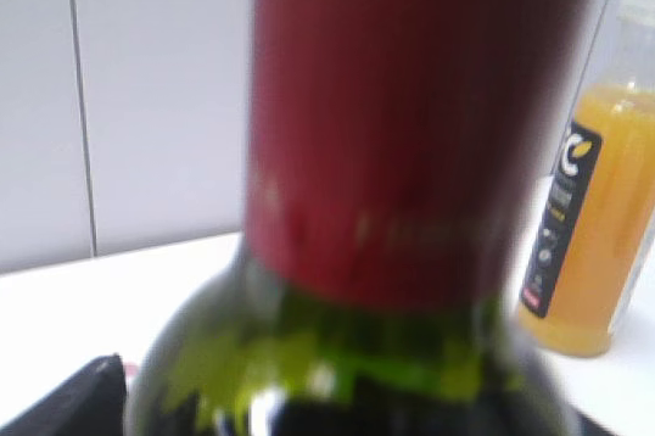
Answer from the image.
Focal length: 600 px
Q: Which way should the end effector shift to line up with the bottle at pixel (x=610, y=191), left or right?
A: From what I can see, right.
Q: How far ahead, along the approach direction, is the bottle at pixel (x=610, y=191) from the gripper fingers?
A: Still 7.0 in.
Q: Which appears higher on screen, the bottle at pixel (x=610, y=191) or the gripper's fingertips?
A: The bottle at pixel (x=610, y=191) is higher in the picture.
